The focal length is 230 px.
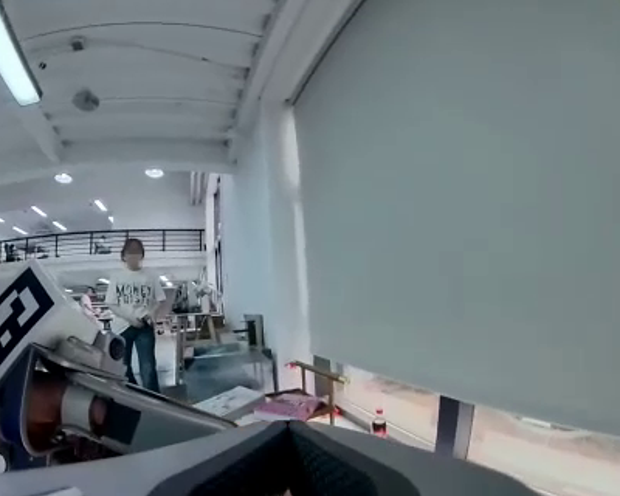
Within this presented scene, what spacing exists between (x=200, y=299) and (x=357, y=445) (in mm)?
2720

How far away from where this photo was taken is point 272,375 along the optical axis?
124.4cm

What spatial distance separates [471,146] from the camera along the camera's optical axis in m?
0.615

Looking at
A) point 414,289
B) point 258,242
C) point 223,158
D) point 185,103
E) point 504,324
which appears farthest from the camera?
point 223,158

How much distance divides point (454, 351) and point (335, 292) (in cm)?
65.9

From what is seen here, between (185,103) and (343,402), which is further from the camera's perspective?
(185,103)

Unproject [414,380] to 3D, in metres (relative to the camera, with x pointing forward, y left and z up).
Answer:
(0.694, -0.375, -0.440)

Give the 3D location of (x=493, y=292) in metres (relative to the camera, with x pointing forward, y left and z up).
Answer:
(0.532, -0.485, -0.093)

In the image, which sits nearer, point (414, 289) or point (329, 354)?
point (414, 289)

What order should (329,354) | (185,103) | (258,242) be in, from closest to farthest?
(329,354)
(258,242)
(185,103)

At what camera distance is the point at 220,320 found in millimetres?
2863

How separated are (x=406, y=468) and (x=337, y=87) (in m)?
1.538

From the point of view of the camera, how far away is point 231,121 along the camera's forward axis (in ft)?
7.680

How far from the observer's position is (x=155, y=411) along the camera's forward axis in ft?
0.296

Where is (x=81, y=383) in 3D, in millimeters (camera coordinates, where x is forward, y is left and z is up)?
(84, 133, -71)

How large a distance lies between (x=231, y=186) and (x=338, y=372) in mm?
2263

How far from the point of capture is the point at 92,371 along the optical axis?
101 millimetres

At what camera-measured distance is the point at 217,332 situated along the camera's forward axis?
8.132 feet

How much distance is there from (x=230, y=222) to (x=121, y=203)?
347.0 centimetres

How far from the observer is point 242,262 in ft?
6.885

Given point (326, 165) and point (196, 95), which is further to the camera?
point (196, 95)

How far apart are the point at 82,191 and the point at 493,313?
648.8 cm

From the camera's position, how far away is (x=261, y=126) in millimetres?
1728
